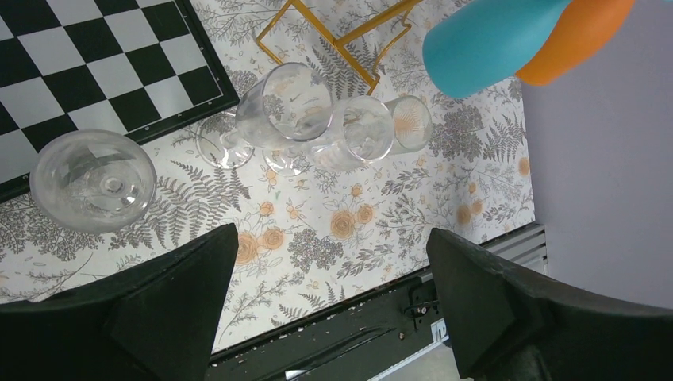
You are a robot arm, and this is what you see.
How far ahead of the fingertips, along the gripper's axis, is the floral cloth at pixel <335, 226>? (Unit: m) Around 0.196 metres to go.
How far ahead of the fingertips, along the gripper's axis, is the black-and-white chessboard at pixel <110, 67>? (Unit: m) Around 0.227 metres to go.
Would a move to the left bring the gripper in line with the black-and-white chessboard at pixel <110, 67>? yes
